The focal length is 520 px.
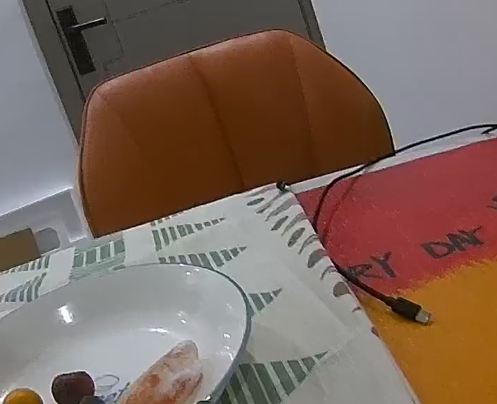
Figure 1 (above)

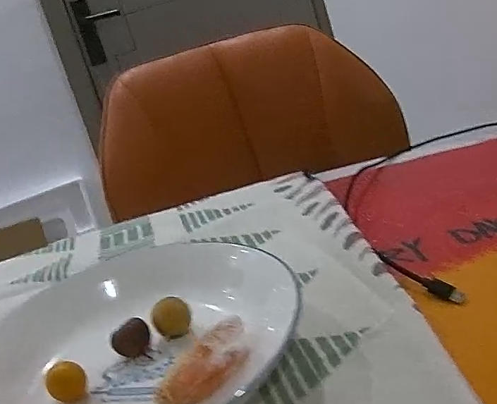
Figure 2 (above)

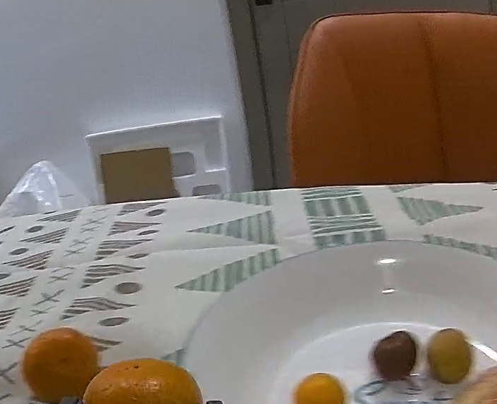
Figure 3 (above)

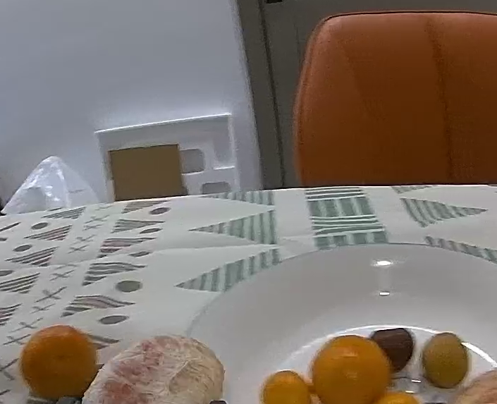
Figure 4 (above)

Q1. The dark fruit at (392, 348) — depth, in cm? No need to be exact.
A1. The depth is 25 centimeters.

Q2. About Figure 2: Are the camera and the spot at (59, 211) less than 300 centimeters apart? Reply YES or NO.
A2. YES

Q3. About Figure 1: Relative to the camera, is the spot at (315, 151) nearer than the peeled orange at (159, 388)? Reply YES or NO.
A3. NO

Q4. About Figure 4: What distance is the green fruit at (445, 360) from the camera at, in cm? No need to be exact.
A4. It's about 24 centimeters away.

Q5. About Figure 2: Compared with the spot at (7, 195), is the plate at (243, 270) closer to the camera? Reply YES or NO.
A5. YES

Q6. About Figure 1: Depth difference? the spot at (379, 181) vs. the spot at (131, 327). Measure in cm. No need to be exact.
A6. by 18 centimeters

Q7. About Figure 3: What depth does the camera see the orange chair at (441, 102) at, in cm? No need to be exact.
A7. About 73 centimeters from the camera.

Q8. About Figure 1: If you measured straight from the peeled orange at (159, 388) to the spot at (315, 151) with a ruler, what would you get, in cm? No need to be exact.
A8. Roughly 61 centimeters in a straight line.

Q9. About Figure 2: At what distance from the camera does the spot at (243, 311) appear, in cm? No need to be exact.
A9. 31 centimeters.

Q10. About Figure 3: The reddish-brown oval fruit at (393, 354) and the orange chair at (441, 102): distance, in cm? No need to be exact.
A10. Somewhere around 58 centimeters.

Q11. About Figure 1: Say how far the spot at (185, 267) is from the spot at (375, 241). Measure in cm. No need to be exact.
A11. Just about 16 centimeters.

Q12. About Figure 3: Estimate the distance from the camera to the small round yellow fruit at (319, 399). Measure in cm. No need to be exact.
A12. Roughly 22 centimeters.

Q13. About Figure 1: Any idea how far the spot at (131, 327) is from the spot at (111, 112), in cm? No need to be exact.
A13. Somewhere around 50 centimeters.

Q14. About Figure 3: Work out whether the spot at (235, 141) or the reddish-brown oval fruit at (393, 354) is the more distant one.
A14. The more distant is the spot at (235, 141).

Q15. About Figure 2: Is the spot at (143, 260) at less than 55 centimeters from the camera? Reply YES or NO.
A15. YES

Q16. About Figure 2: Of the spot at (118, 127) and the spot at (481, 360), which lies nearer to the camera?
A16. The spot at (481, 360) is closest.

